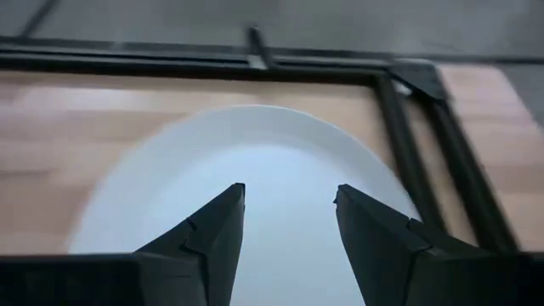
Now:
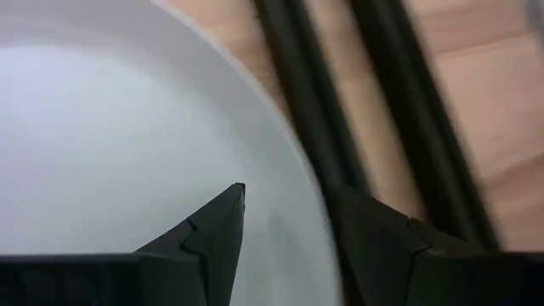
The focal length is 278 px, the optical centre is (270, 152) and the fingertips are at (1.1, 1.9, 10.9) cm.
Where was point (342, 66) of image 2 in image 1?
[438, 181]
